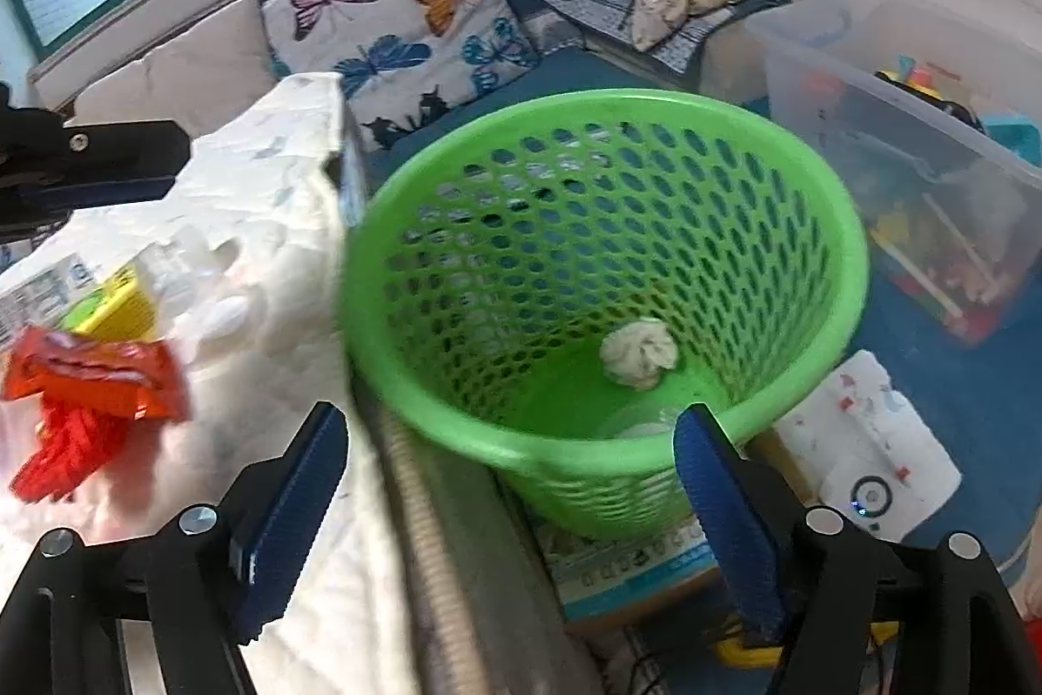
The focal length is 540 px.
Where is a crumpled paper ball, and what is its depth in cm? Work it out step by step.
Location: (638, 352)
Endpoints: (605, 372), (674, 338)
Size in pixels = √((674 - 605)² + (372 - 338)²) = 77 px
Actual size ≈ 6.5 cm
Depth = focal length × actual size / size in pixels = 540 × 6.5 / 77 = 45.6 cm
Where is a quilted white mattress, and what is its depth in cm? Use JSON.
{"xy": [296, 319], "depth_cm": 26.7}
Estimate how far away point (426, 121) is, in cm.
117.6
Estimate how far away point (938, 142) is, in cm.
36.7
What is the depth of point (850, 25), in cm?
59.6
